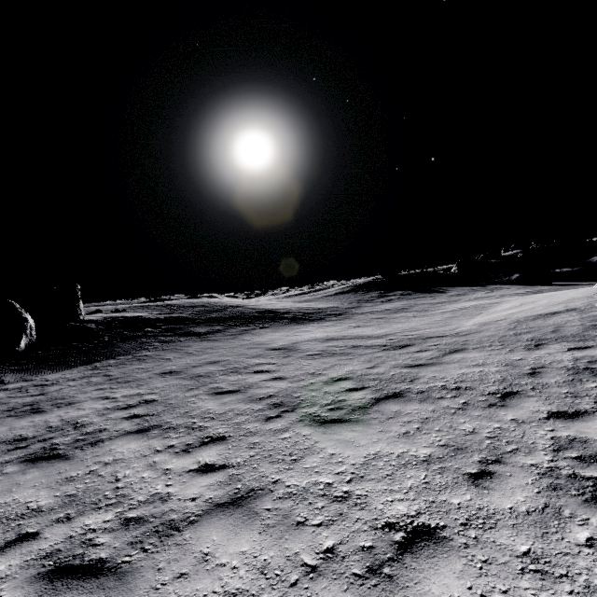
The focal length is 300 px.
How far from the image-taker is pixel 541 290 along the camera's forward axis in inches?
882

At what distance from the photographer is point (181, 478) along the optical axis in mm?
4719

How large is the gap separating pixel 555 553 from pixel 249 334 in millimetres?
16774

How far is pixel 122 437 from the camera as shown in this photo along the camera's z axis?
21.7 feet

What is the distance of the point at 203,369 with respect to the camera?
38.6 feet

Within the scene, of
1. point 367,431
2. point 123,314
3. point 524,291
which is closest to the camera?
point 367,431

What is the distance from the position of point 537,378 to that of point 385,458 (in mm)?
4266

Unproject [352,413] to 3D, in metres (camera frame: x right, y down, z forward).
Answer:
(1.13, 2.43, 6.29)

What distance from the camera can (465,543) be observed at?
2.82 m

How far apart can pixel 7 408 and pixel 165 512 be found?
996 centimetres

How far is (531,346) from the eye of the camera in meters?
8.65

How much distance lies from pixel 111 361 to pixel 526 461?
55.3ft

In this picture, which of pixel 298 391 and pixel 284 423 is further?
pixel 298 391

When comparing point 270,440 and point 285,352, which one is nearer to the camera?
point 270,440

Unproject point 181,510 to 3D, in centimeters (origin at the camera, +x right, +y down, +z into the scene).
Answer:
(-154, 279, 392)

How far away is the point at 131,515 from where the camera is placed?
13.0 feet

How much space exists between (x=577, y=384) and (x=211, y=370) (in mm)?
10533

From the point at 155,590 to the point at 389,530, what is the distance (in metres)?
2.33

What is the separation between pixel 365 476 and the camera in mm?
4074

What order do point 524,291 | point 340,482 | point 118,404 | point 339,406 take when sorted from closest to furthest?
point 340,482 → point 339,406 → point 118,404 → point 524,291

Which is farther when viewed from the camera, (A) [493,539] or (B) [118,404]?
(B) [118,404]

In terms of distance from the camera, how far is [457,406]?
575cm

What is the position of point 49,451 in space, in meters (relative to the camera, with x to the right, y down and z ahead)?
(-5.36, 3.29, 6.44)
